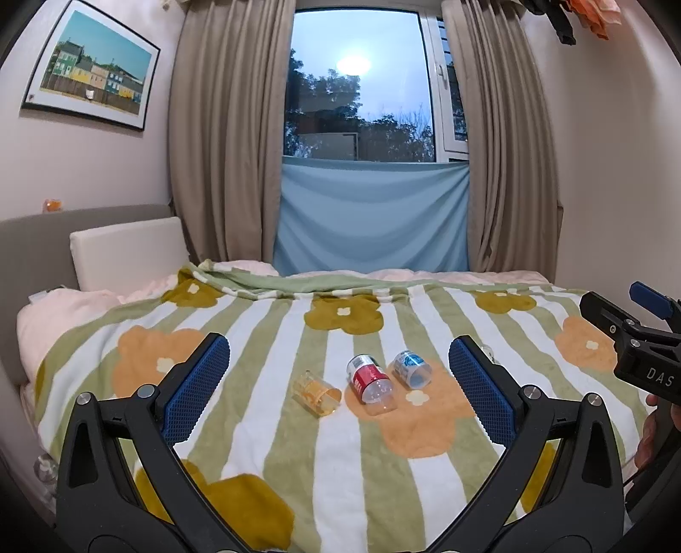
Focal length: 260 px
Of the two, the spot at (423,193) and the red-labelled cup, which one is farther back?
The farther one is the spot at (423,193).
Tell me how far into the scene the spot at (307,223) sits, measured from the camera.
Estimated at 136.3 cm.
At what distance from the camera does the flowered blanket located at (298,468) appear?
28.0 cm from the camera.
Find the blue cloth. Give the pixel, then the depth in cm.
(370,217), 136.8 cm
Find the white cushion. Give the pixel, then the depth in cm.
(128,251), 75.6 cm
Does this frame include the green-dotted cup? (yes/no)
No
